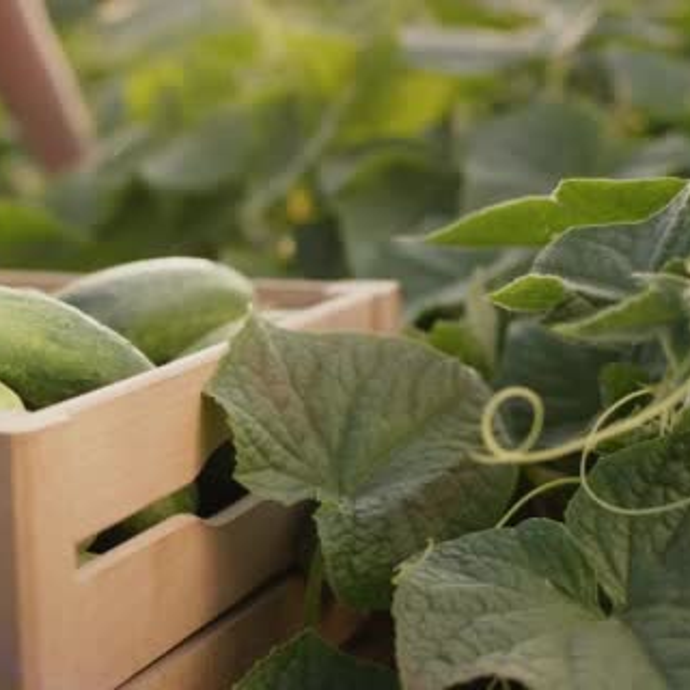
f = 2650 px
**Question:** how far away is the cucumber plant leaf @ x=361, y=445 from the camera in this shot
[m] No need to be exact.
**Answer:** Approximately 1.07 metres.

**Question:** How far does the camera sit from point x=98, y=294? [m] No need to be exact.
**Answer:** Close to 1.16 metres.

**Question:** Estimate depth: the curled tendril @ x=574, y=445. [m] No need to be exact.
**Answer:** Around 0.92 metres.

